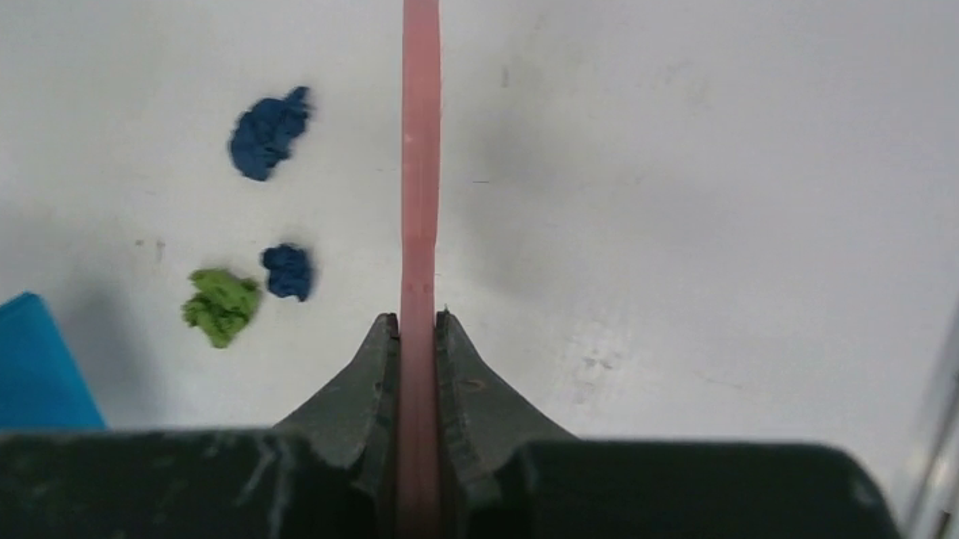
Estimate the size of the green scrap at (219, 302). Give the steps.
True size ≈ 4.4 cm
Edges: (207, 336), (230, 273)
Size in the image = √((230 − 207)² + (336 − 273)²) = 67 px
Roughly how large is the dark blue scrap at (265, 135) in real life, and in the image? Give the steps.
True size ≈ 6.8 cm
Edges: (235, 166), (307, 94)
Size in the image = √((307 − 235)² + (166 − 94)²) = 102 px
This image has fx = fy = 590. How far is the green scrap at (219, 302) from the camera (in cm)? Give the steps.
Distance from the camera = focal length × true size / size in the image = 590 × 4.4 / 67 = 38.7 cm
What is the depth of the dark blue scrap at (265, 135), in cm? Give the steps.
Distance from the camera = focal length × true size / size in the image = 590 × 6.8 / 102 = 39.3 cm
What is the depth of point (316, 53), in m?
0.392
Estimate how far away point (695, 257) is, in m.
0.357
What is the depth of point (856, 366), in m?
0.343
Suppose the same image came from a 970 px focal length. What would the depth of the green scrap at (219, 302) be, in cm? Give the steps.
Distance from the camera = focal length × true size / size in the image = 970 × 4.4 / 67 = 63.7 cm
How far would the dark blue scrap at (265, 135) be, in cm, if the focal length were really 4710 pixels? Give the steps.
Distance from the camera = focal length × true size / size in the image = 4710 × 6.8 / 102 = 314.0 cm
